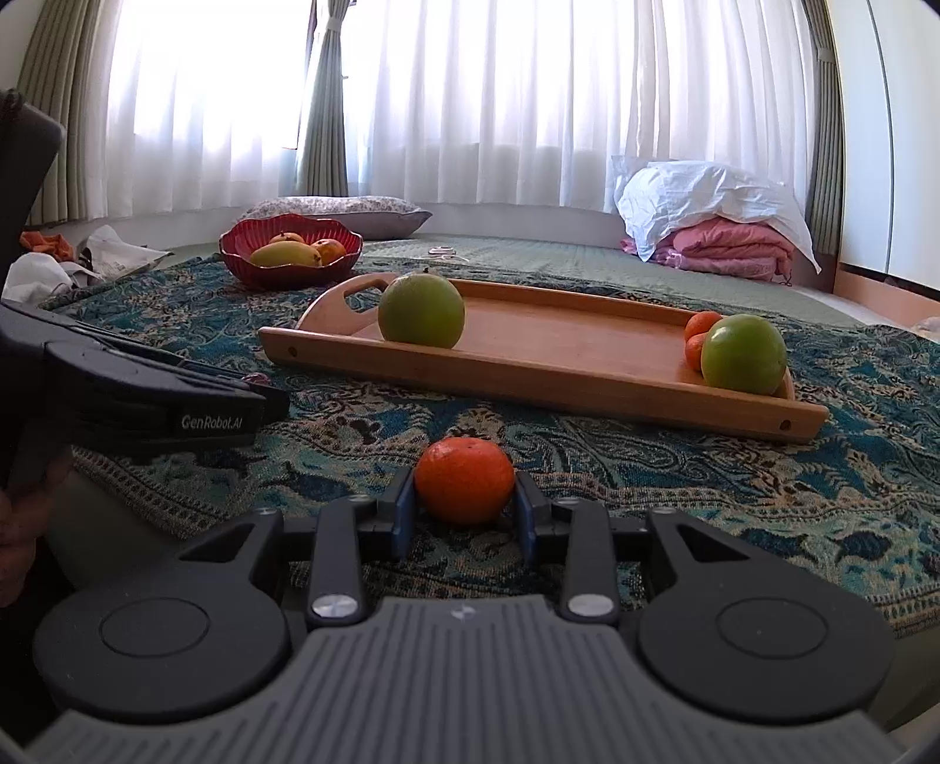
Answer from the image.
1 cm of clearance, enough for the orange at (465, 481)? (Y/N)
N
